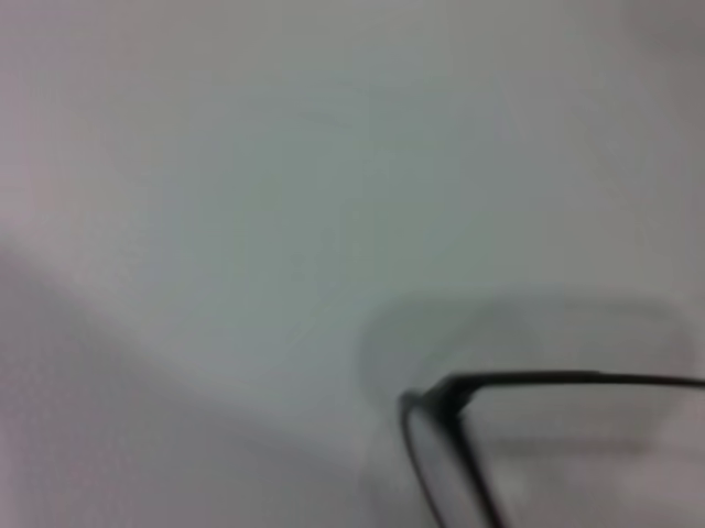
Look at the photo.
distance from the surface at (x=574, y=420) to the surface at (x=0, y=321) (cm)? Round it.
16
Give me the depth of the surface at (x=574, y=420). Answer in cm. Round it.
20
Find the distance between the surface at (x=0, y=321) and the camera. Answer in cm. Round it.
16
